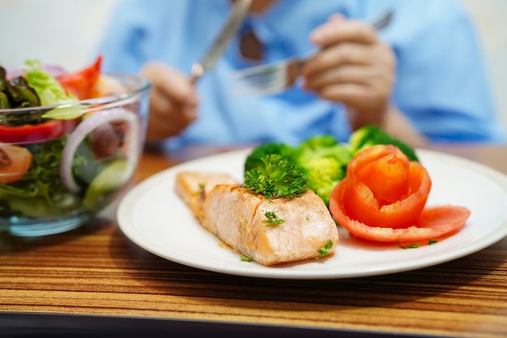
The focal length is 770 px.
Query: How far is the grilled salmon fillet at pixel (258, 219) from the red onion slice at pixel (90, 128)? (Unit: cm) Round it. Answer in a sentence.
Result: The direct distance between the grilled salmon fillet at pixel (258, 219) and the red onion slice at pixel (90, 128) works out to 13 cm.
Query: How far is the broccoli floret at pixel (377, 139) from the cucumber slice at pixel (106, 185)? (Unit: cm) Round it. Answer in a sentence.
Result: The direct distance between the broccoli floret at pixel (377, 139) and the cucumber slice at pixel (106, 185) works out to 19 cm.
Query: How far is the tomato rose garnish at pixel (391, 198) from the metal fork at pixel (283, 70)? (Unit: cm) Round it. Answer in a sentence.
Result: The direct distance between the tomato rose garnish at pixel (391, 198) and the metal fork at pixel (283, 70) works out to 28 cm.
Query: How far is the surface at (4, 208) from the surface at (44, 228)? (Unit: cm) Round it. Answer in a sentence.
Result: The direct distance between the surface at (4, 208) and the surface at (44, 228) works out to 4 cm.
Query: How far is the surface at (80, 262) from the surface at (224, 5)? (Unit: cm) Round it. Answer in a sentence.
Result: The direct distance between the surface at (80, 262) and the surface at (224, 5) works out to 52 cm.
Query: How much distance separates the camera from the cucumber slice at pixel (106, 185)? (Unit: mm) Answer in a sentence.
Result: The distance from the camera to the cucumber slice at pixel (106, 185) is 513 mm.
